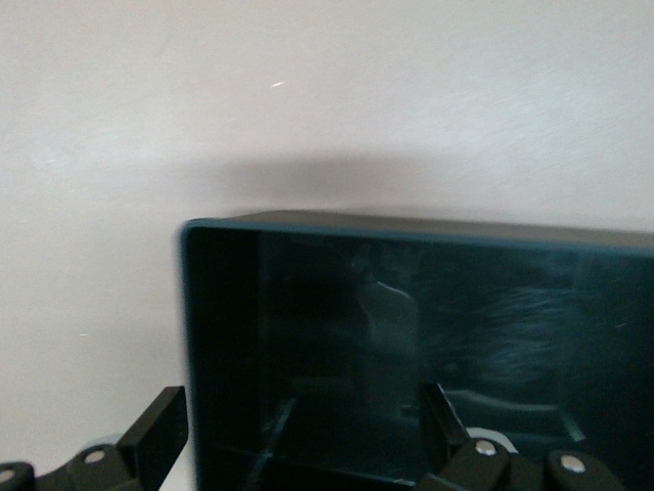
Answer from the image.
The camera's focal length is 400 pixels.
- How far does the camera sit from the spot at (331, 375)? [centimeters]
- ~31.9 centimetres
- Any idea how far the spot at (232, 304) is from the spot at (102, 391)? [centimeters]
- ~19.8 centimetres
- What distance is the spot at (232, 304) from the camera at? [centimeters]
- ~27.8 centimetres
- Depth ordering question: the spot at (577, 87) in front of the spot at (344, 432) relative to the camera? Return a boolean.
- true
- Is it the spot at (102, 391) or the spot at (586, 129) that's closer to the camera?
- the spot at (586, 129)
- Estimate the camera's range to the spot at (22, 298). [centimeters]
- ~36.4 centimetres
